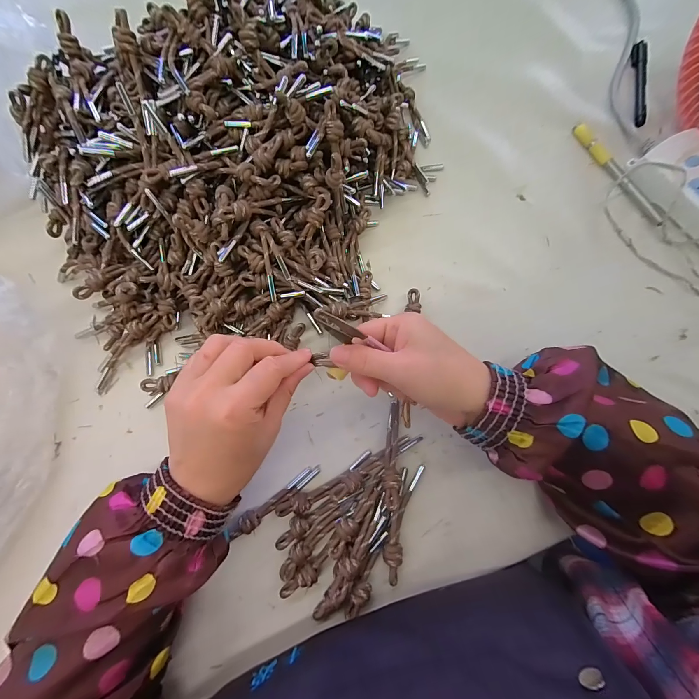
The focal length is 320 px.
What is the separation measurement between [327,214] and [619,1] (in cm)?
51.4

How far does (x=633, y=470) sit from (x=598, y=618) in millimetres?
94

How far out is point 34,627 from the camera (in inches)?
7.83

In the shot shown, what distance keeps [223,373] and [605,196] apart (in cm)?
42.8

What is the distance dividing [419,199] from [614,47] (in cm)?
35.1

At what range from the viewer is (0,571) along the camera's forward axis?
0.916 ft

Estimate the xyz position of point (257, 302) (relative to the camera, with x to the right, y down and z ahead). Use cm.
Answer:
(-8.8, -4.5, 31.0)

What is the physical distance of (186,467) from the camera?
0.21 metres

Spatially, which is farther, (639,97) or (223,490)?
(639,97)

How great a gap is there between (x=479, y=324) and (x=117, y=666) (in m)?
0.38

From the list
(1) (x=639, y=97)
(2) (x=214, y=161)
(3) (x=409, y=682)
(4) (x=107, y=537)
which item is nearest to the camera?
(3) (x=409, y=682)

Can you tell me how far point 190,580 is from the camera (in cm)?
20.5

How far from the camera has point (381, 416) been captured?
0.993ft

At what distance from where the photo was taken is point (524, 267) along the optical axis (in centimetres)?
33.9

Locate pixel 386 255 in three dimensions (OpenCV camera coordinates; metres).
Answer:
(0.040, -0.101, 0.348)

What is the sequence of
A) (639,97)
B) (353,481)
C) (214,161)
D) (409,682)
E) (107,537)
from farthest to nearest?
(639,97), (214,161), (353,481), (107,537), (409,682)

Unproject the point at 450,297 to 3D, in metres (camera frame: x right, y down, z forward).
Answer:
(0.105, -0.054, 0.337)

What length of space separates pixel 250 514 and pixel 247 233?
0.25 meters

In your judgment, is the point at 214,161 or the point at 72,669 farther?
the point at 214,161

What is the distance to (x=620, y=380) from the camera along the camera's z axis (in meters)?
0.28

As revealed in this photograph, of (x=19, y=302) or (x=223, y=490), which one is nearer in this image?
(x=223, y=490)

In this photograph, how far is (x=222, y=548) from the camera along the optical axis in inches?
9.10

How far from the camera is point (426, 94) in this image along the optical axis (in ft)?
1.38
